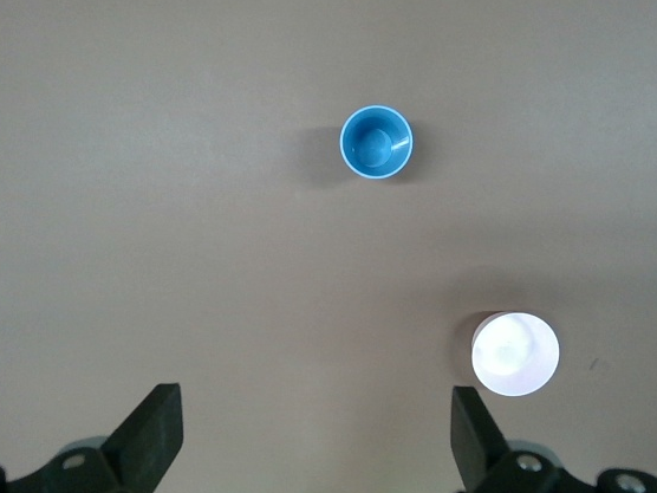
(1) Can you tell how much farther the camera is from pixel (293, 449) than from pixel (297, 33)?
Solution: Approximately 9.2 cm
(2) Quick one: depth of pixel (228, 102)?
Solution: Approximately 62.7 cm
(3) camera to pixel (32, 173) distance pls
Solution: Approximately 65.5 cm
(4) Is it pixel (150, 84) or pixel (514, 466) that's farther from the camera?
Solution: Pixel (150, 84)
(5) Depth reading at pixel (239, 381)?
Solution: Approximately 68.7 cm
